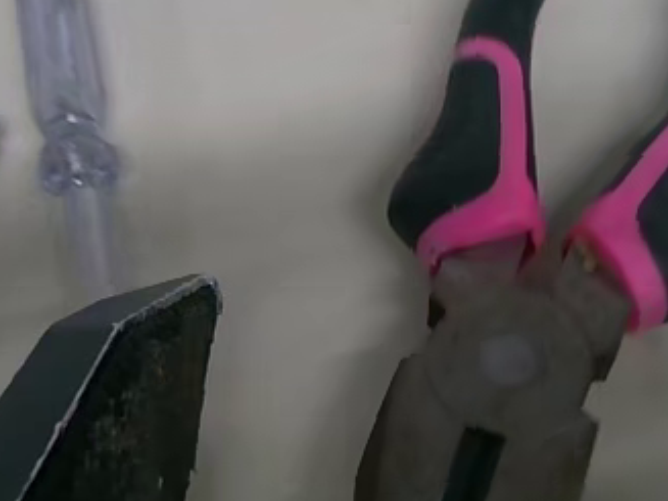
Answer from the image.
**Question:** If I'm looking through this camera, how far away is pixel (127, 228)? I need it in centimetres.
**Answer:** 13

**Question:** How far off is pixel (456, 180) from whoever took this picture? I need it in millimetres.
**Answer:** 112

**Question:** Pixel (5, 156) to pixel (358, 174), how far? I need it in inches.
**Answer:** 2

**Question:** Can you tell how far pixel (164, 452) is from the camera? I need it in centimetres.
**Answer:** 8

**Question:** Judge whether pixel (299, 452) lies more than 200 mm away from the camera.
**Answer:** No

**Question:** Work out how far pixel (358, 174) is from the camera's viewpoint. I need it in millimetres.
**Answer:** 133

